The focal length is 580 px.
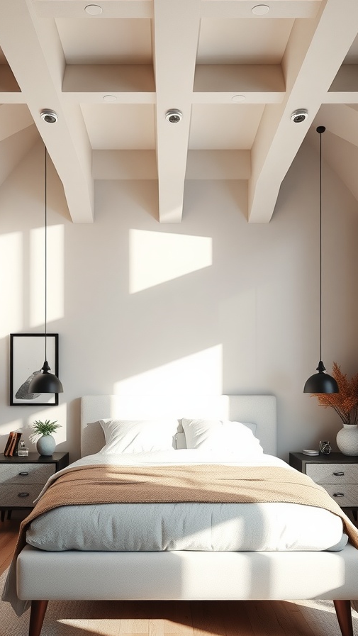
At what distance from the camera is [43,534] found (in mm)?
2736

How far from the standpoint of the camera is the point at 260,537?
275cm

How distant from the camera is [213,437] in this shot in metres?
4.42

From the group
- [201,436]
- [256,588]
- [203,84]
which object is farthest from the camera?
[201,436]

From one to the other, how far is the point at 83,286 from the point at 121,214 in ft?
2.37

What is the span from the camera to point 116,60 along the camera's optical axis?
3.51 metres

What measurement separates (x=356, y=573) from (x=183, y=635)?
88 centimetres

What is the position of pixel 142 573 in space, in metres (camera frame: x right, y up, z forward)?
(-0.17, -1.18, 2.67)

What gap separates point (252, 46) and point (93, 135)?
1740 millimetres

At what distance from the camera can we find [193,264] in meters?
5.09

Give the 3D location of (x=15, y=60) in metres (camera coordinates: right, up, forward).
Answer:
(-0.84, 1.32, 2.99)

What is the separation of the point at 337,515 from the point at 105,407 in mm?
2462

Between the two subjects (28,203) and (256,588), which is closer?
(256,588)

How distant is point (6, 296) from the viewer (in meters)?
5.04

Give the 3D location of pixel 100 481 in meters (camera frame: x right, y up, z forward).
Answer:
(-0.43, -0.90, 3.16)

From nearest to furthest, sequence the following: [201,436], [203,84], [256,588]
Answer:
[256,588] → [203,84] → [201,436]

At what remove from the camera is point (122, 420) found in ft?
15.7

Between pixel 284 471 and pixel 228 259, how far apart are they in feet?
7.01

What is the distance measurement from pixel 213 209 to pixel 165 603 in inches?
127

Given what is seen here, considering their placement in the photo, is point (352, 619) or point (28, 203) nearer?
point (352, 619)

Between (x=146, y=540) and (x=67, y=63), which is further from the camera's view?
(x=67, y=63)

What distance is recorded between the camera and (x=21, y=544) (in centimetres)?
281

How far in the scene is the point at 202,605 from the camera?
3.14 meters
